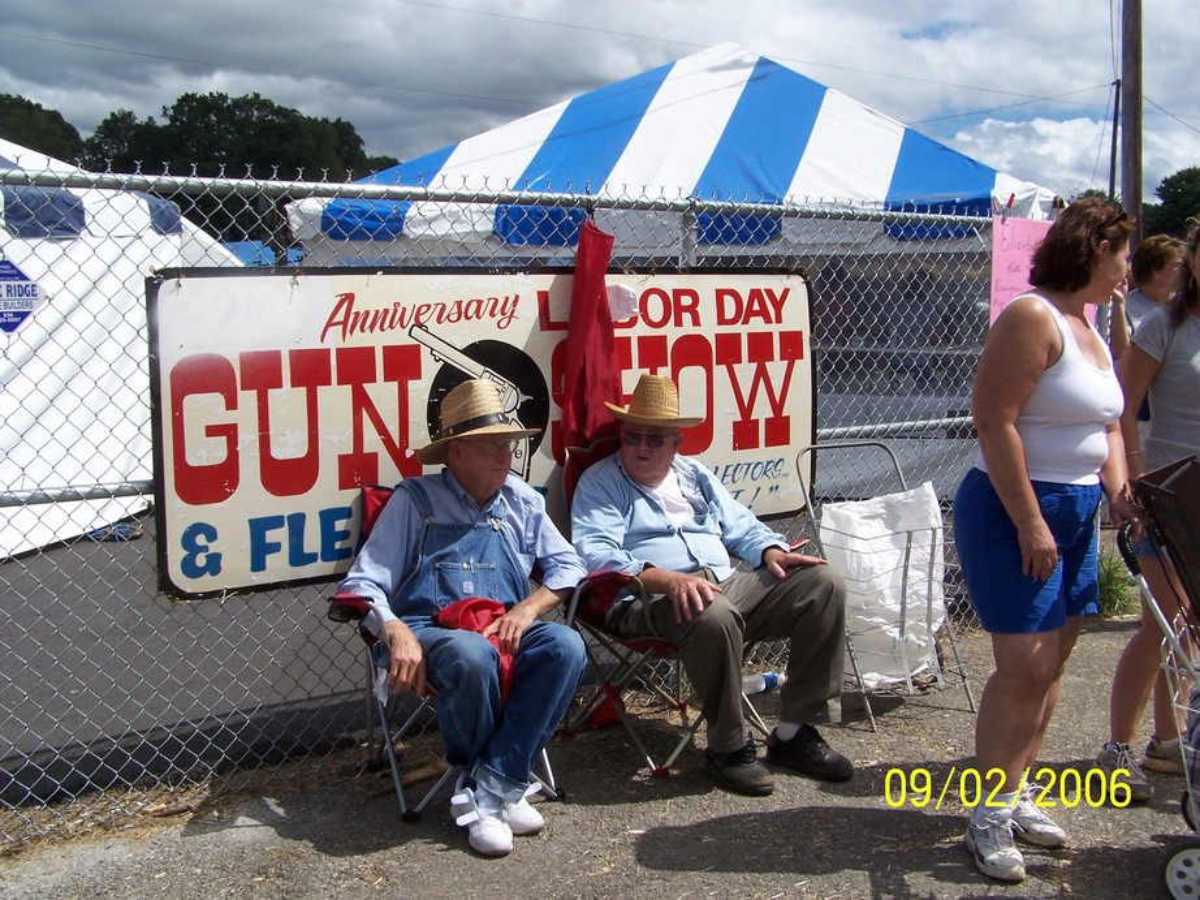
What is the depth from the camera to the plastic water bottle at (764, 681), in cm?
436.7
